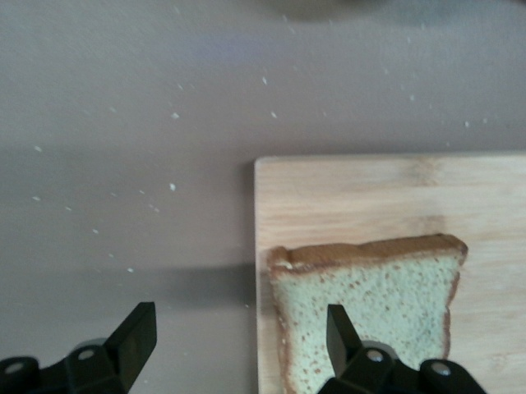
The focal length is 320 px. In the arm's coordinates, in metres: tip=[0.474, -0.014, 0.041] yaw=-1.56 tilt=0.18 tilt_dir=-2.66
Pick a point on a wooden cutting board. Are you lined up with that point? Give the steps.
Wooden cutting board: pixel (345, 197)
Spot straight below the gripper: (241, 270)
Gap right in the image ≈ 0.061 m
Gap up in the image ≈ 0.051 m
Image right, in the arm's axes = (cos(yaw), sin(yaw)) = (cos(-1.56), sin(-1.56)) = (0.011, -1.000)
Image up, in the arm's axes = (-sin(yaw), cos(yaw)) = (1.000, 0.011)
Move = gap right × image right + gap up × image up = 0.061 × (0.011, -1.000) + 0.051 × (1.000, 0.011) = (0.052, -0.060) m
Goal = tip + move = (0.474, -0.014) + (0.052, -0.060) = (0.526, -0.074) m
Distance to move = √(0.052² + (-0.060)²) = 0.079 m
Lined up (within 0.02 m)? 0.079 ≥ 0.02, so no
